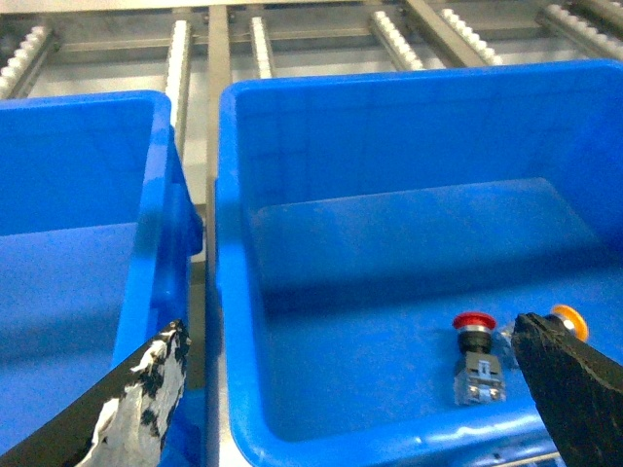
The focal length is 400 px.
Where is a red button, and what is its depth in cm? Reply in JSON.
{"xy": [475, 321], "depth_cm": 35.7}
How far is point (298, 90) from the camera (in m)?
0.361
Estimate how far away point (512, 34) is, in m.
0.975
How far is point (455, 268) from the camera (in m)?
0.439
